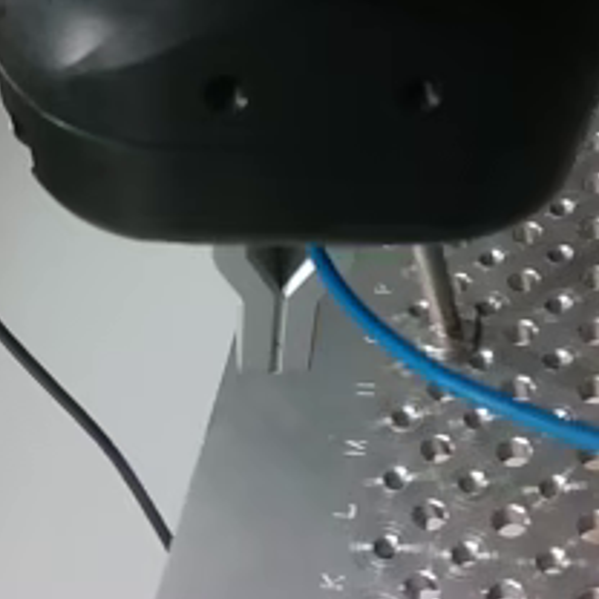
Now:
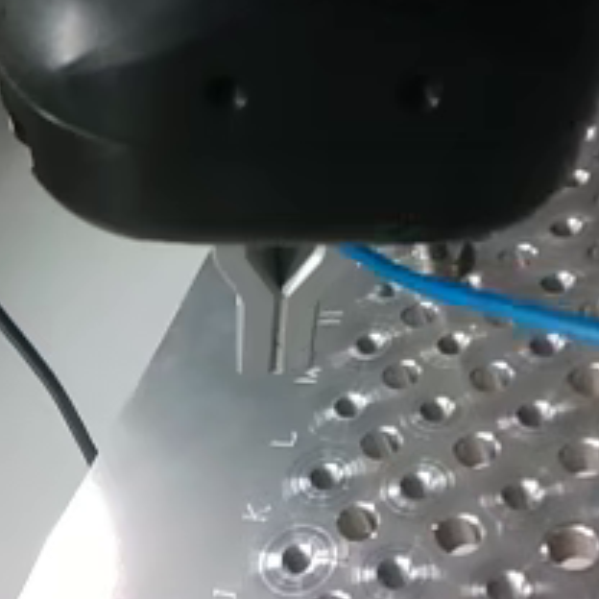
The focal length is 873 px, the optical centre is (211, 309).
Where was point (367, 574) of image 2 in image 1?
out of view
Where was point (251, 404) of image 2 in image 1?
[309, 477]
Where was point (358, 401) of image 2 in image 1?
[403, 474]
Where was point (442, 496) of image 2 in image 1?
[488, 568]
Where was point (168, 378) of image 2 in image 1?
[227, 450]
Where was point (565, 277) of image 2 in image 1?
[563, 353]
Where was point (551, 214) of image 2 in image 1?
[544, 290]
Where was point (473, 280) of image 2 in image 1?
[485, 355]
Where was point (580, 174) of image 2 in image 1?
[563, 247]
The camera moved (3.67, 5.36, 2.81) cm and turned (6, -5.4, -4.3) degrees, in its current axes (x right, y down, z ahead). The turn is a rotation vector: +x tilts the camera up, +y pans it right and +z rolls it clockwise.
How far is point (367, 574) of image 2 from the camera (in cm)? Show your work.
In image 1: out of view, so can't triangulate
Depth by eye: about 16.7 cm
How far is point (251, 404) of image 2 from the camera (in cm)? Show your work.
In image 1: (309, 477)
Lens distortion: small
With the camera's turn undone = (309, 477) rotated by (-6, 5.4, 4.3) degrees = (380, 588)
Disparity in y = 588 - 404 = 184 px
Pixels from centre = 588 - 309 = 279 px
Depth = (focal length * move down - pixels from centre * move ahead) / disparity = (873 * 5.36 - 279 * 2.81) / 184 = (4679.28 - 783.99) / 184 = 3895.29 / 184 = 21.2 cm
